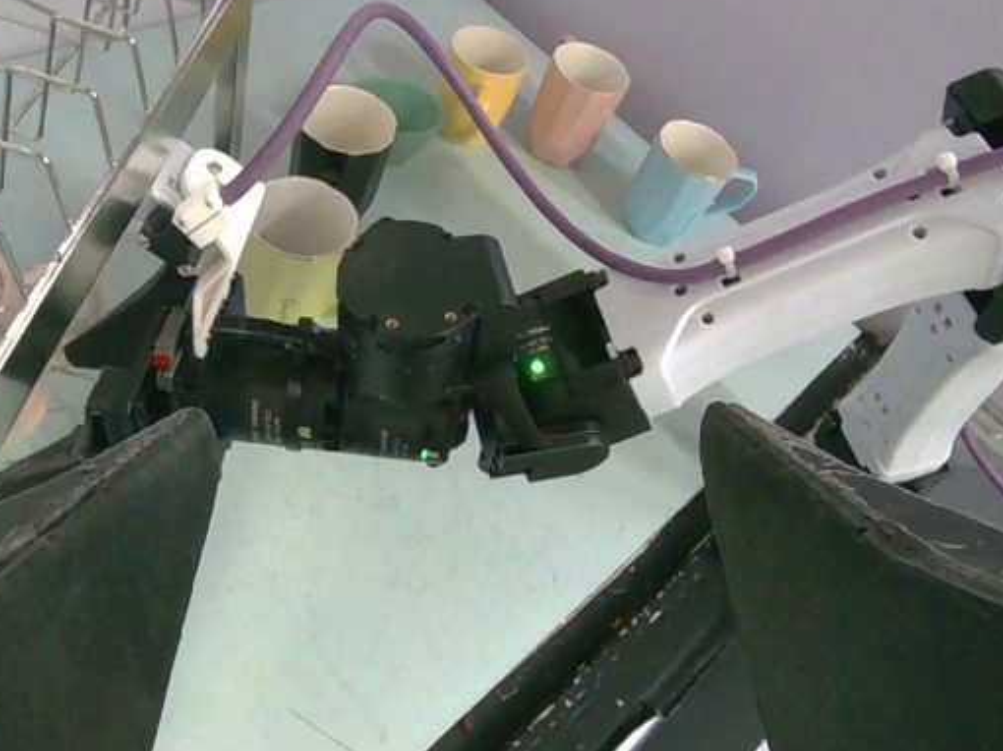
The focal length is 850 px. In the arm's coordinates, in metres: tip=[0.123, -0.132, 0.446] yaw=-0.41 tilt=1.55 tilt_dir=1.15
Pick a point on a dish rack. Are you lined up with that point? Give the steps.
Dish rack: pixel (117, 177)
Going straight down, the gripper lands: below the image
Error right in the image ≈ -0.090 m
Error up in the image ≈ 0.123 m
Image right, in the arm's axes = (cos(yaw), sin(yaw)) = (cos(-0.41), sin(-0.41)) = (0.917, -0.399)
Image up, in the arm's axes = (-sin(yaw), cos(yaw)) = (0.399, 0.917)
Move = error right * image right + error up * image up = -0.090 * (0.917, -0.399) + 0.123 * (0.399, 0.917) = (-0.033, 0.149) m
Goal = tip + move = (0.123, -0.132) + (-0.033, 0.149) = (0.090, 0.017) m
Length of the move = sqrt((-0.033)^2 + 0.149^2) = 0.153 m
Lined up (within 0.02 m)? 0.153 >= 0.02, so no
